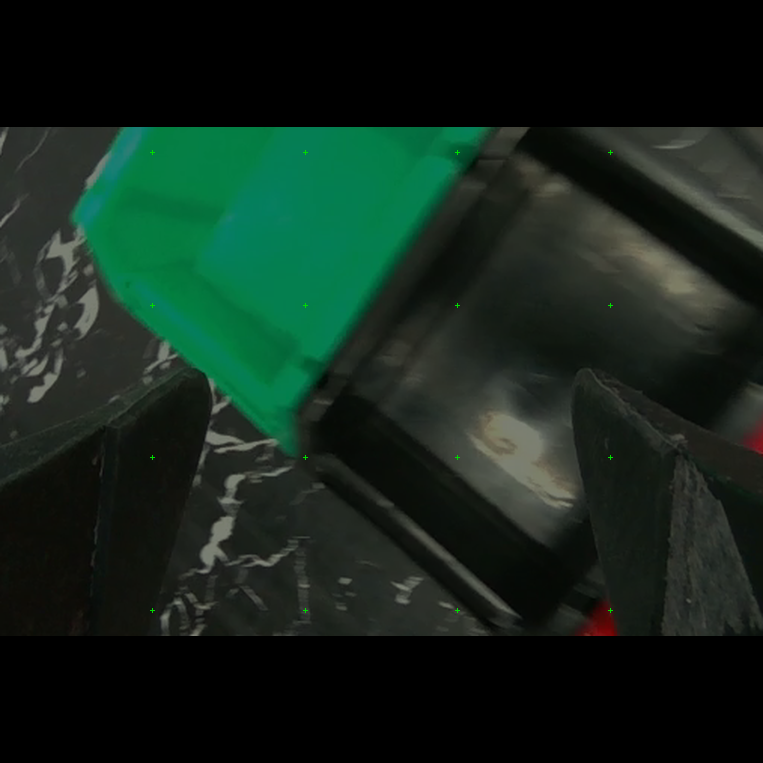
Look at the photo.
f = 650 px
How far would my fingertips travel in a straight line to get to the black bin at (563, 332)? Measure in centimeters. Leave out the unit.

14.8

